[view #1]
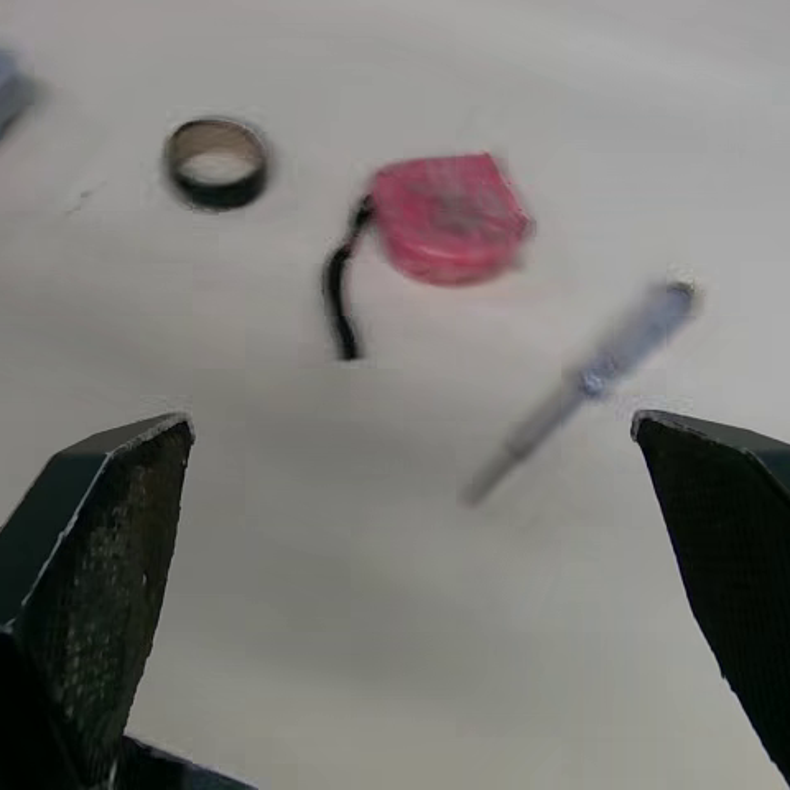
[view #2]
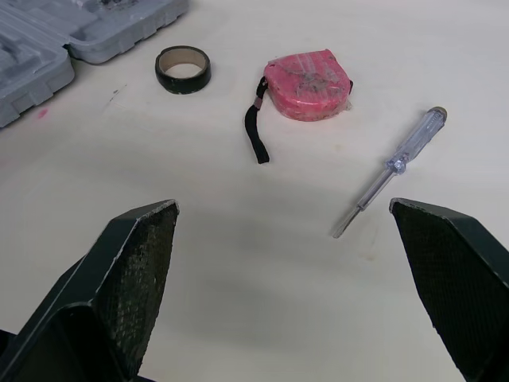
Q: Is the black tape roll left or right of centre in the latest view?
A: left
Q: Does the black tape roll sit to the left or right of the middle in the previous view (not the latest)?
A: left
